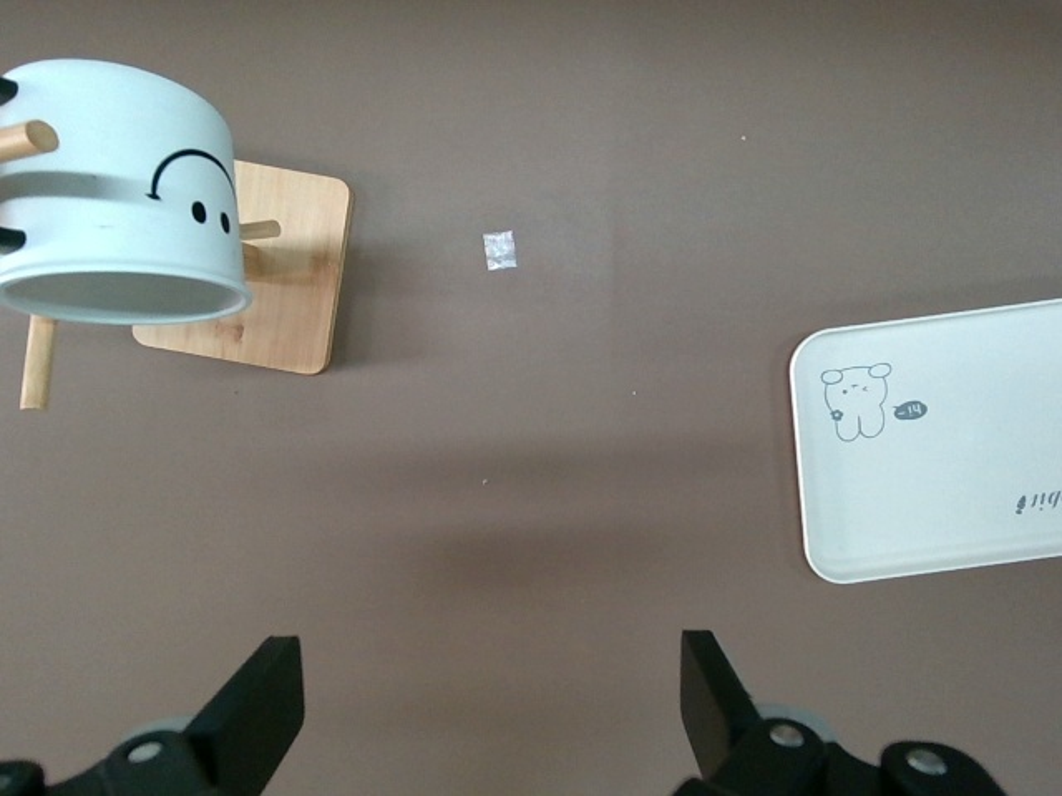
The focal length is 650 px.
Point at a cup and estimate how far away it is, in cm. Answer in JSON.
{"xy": [116, 199], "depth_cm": 24.0}
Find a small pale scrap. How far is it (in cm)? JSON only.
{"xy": [498, 249], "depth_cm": 52.7}
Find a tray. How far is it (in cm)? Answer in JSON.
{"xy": [938, 440], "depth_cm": 54.4}
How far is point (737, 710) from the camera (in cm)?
11.4
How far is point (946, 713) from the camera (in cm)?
57.2
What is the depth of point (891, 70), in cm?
51.2
